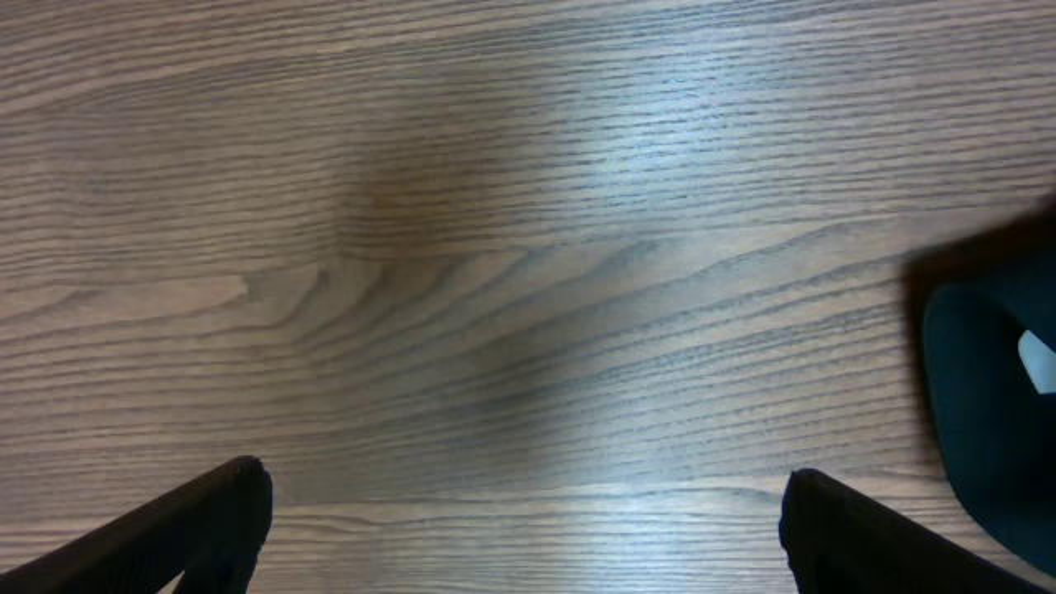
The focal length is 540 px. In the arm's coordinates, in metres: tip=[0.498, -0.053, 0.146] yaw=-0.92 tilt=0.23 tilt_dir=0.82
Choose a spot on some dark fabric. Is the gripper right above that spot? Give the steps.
Dark fabric: pixel (995, 418)
Spot straight below the gripper: (542, 298)
Gap right in the picture ≈ 0.207 m
Gap up in the picture ≈ -0.051 m
Picture right, in the arm's axes = (cos(yaw), sin(yaw)) = (cos(-0.92), sin(-0.92)) = (0.606, -0.796)
Picture up, in the arm's axes = (-sin(yaw), cos(yaw)) = (0.796, 0.606)
Move = gap right · picture right + gap up · picture up = 0.207 · (0.606, -0.796) + (-0.051) · (0.796, 0.606) = (0.085, -0.196) m
Target = tip + move = (0.498, -0.053) + (0.085, -0.196) = (0.583, -0.249) m
Distance to move = √(0.085² + (-0.196)²) = 0.214 m
Lined up (within 0.02 m)? 0.214 ≥ 0.02, so no
